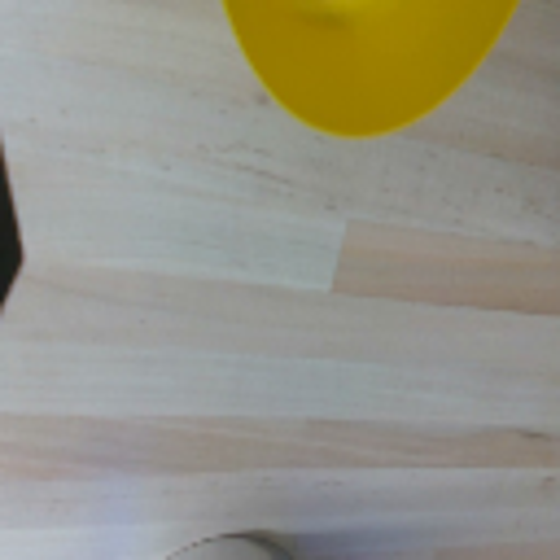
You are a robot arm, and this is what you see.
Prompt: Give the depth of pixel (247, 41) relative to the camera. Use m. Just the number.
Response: 0.189

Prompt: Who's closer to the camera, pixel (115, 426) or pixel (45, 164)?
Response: pixel (45, 164)

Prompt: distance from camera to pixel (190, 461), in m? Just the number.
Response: 0.330

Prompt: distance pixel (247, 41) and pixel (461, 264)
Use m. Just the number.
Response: 0.175

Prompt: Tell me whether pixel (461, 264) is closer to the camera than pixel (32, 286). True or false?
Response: False.

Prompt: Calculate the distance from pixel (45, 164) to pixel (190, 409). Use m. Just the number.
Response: 0.132

